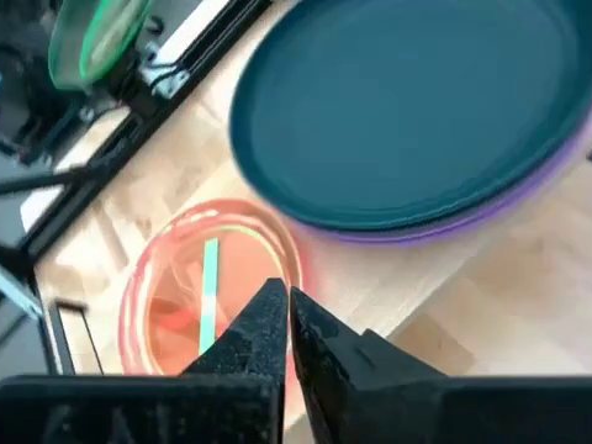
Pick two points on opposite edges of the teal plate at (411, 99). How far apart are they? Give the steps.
Real size ≈ 18.3 cm
Edge pixels: (231, 115), (586, 115)
Size in pixels = 586 - 231 = 355 px
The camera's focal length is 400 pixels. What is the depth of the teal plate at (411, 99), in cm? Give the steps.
Depth = focal length * real size / size in pixels = 400 * 18.3 / 355 = 20.6 cm
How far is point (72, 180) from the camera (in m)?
0.65
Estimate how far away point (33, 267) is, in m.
0.70
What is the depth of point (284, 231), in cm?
26.9
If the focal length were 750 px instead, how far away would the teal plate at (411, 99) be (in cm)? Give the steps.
Depth = focal length * real size / size in pixels = 750 * 18.3 / 355 = 38.7 cm
